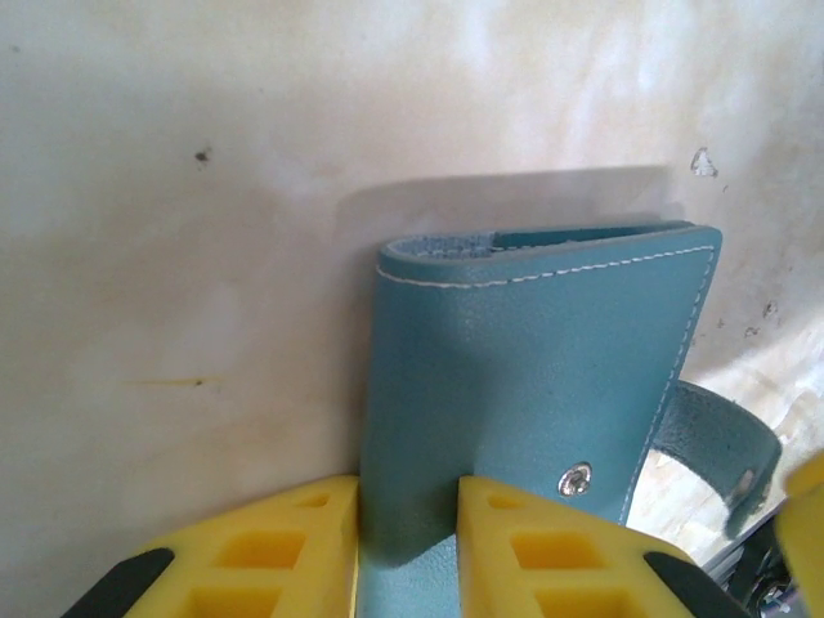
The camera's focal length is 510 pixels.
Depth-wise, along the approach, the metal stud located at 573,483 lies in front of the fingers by 15 mm.
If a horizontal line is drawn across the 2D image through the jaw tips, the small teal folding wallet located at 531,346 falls above it.
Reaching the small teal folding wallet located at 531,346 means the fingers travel 20 mm right, 30 mm up and 3 mm forward.
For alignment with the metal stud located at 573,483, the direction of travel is right.
